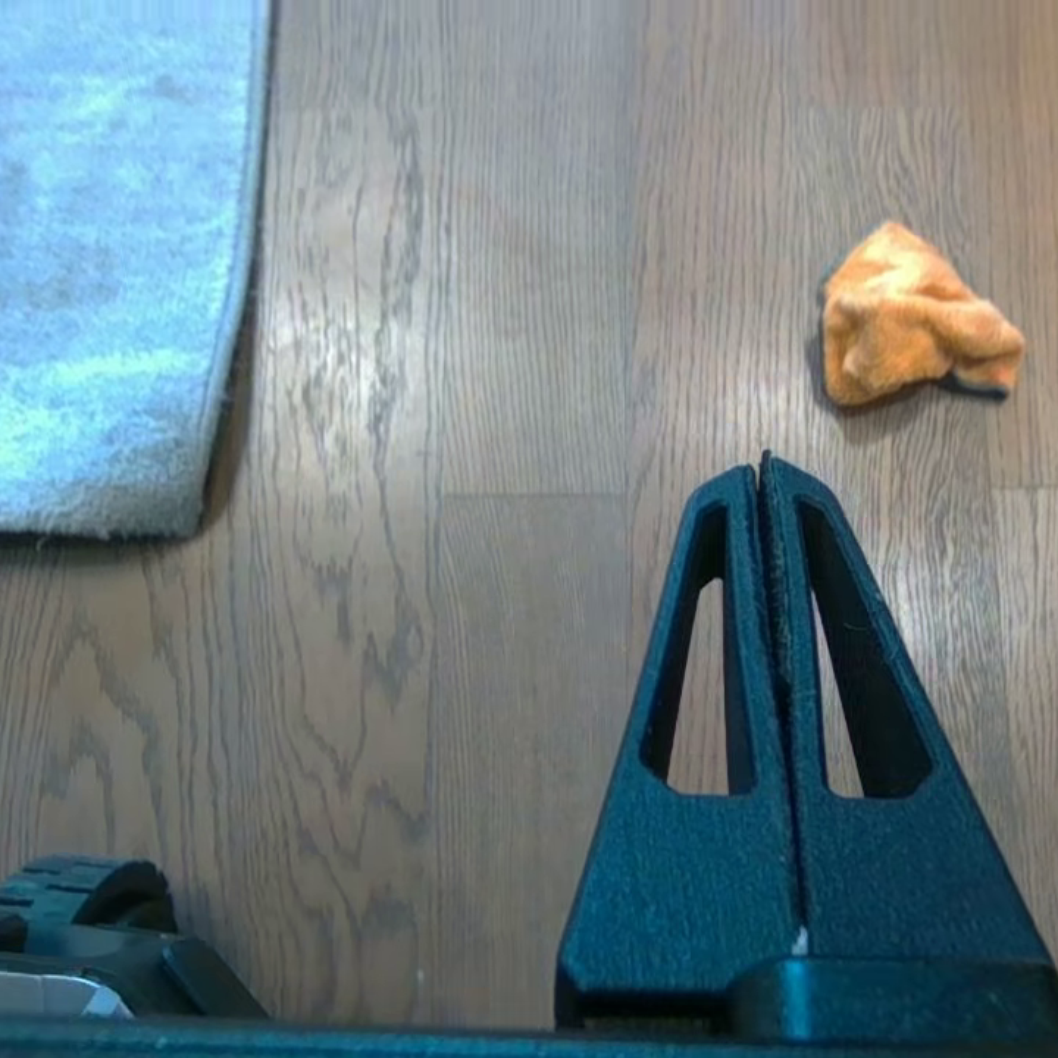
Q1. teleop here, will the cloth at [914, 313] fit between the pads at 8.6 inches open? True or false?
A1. True

